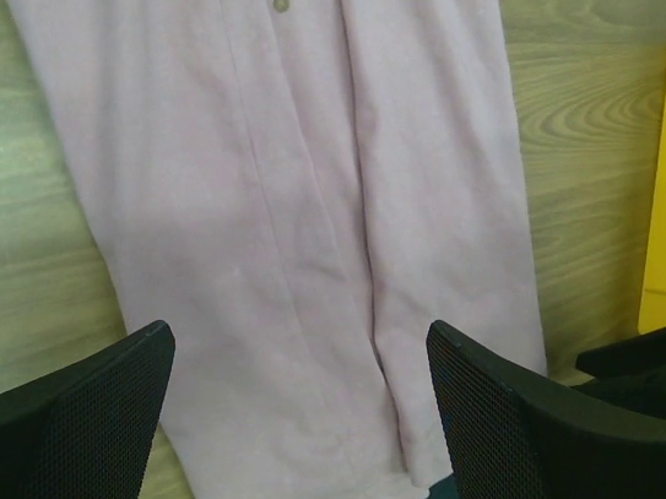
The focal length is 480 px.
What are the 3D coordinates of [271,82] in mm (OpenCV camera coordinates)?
(-29, -78, 228)

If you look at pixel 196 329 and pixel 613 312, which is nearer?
pixel 196 329

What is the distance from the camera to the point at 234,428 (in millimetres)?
235

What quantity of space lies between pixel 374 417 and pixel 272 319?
88 millimetres

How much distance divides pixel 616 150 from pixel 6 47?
0.364m

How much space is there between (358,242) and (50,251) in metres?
0.148

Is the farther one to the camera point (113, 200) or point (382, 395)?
point (382, 395)

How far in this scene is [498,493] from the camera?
92 millimetres

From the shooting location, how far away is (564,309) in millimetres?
335

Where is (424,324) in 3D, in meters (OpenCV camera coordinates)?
(0.054, 0.044, 0.282)

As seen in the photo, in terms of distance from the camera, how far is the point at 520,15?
0.981 feet

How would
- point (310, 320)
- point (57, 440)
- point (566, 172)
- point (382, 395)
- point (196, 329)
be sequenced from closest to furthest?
point (57, 440) → point (196, 329) → point (310, 320) → point (382, 395) → point (566, 172)

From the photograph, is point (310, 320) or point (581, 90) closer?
point (310, 320)

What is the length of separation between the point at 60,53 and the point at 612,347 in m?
0.345

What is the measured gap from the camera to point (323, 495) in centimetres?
25.9

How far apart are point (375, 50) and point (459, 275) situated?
0.135 meters

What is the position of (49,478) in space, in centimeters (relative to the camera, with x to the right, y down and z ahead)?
(-5.0, 4.0, 8.0)

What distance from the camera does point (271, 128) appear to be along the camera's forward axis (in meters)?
0.228

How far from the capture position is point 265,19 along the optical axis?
0.227 metres

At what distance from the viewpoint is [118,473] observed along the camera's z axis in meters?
0.107

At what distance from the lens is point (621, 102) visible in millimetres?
345

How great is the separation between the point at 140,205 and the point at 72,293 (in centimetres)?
4.7

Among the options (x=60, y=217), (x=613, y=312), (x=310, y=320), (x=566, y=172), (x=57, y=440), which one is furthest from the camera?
(x=613, y=312)
